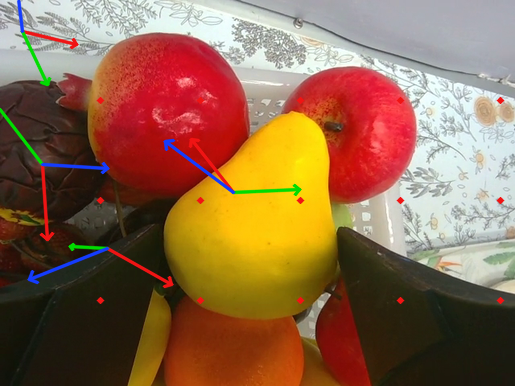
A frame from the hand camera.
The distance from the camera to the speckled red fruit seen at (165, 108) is 121 mm.
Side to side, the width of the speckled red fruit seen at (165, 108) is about 71 mm.
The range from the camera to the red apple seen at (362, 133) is 156 mm.
